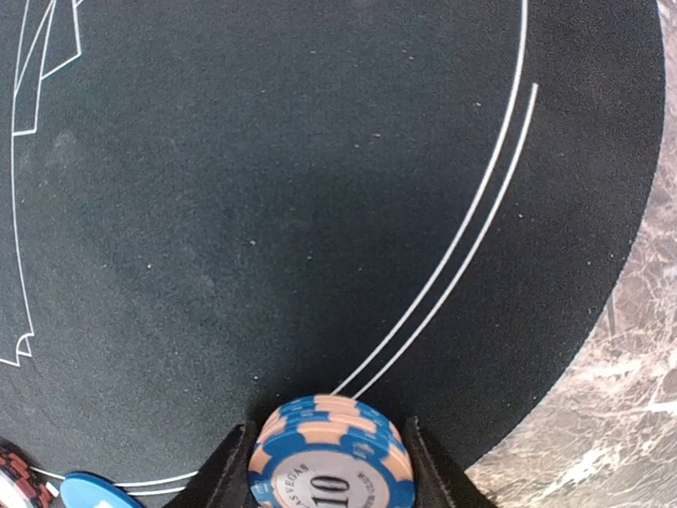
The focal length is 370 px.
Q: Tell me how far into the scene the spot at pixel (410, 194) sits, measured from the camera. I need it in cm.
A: The camera is 8.2 cm from the spot at pixel (410, 194).
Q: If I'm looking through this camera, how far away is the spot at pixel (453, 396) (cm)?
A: Close to 9.2 cm.
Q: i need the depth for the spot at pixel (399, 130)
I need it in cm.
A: That's 7.9 cm.
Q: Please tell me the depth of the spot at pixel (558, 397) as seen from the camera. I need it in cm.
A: That's 9.5 cm.
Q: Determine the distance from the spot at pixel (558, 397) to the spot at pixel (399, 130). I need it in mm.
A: About 92 mm, straight-line.
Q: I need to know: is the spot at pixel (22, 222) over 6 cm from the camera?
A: Yes.
